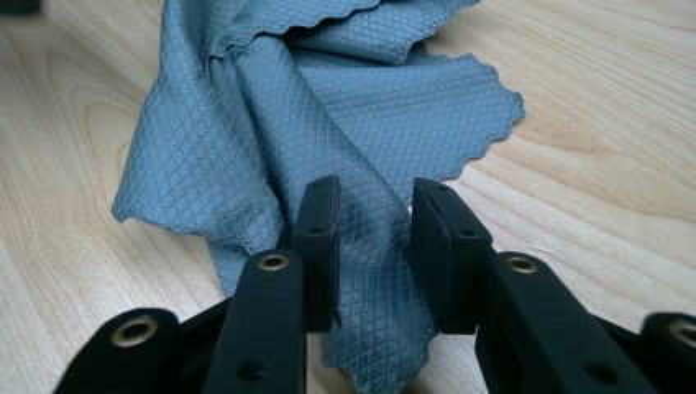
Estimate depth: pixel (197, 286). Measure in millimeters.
Estimated at 105mm.

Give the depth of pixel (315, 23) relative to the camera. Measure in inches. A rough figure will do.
That's 5in.

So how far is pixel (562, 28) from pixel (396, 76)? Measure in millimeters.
Roughly 95mm in a straight line.

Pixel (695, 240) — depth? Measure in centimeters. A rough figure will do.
Close to 11cm.

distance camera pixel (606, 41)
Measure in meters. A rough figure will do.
0.16m or so.

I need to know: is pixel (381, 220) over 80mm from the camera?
Yep

